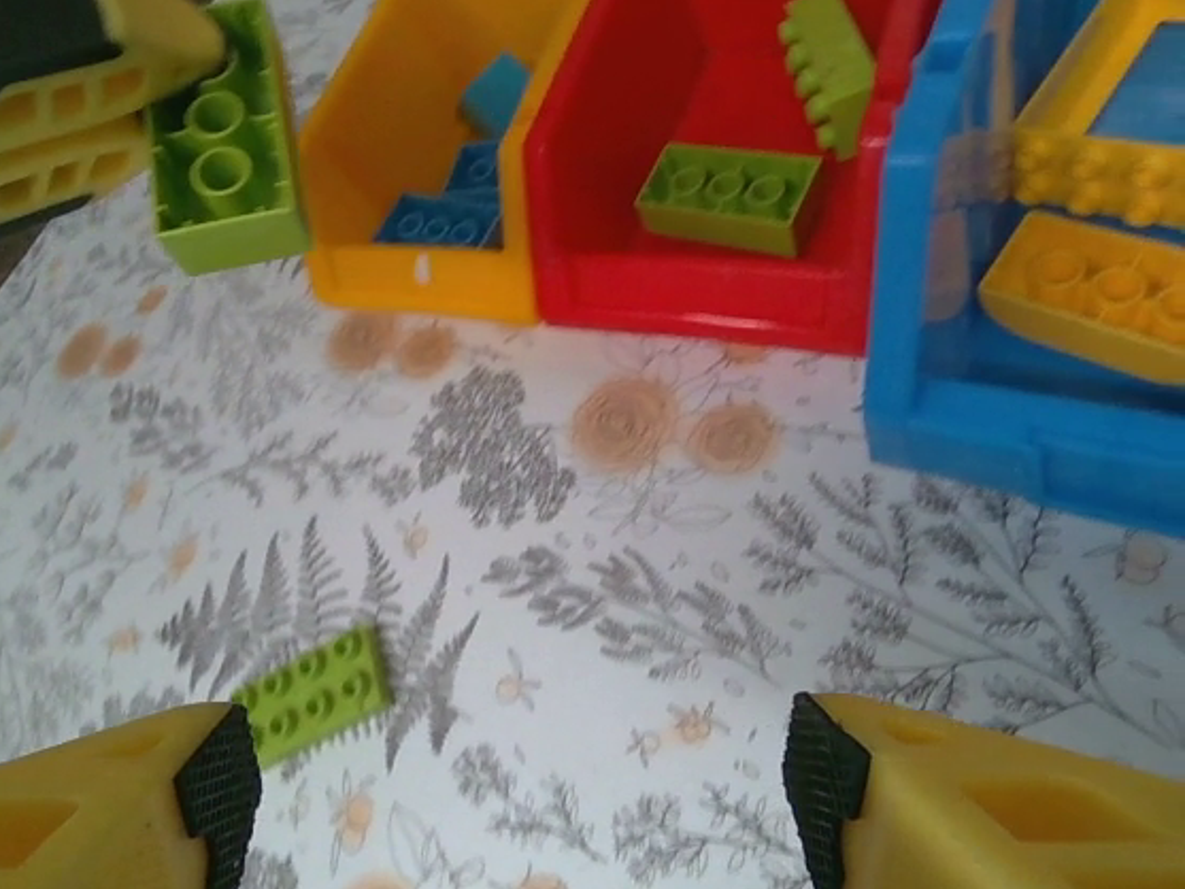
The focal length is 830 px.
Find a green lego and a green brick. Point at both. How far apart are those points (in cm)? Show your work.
Green lego: pixel (743, 198), depth ≈ 31.3 cm
Green brick: pixel (330, 688), depth ≈ 30.1 cm
Offset in the image plane ≈ 23.7 cm
Depth offset = 31.3 - 30.1 = 1.2 cm
Straight-line distance = √(offset in the image plane² + depth offset²) = √(23.7² + 1.2²) = 23.7 cm
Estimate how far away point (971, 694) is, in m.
0.224
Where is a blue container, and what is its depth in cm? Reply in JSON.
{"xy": [975, 405], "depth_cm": 20.5}
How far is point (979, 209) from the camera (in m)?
0.233
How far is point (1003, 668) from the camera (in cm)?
22.4
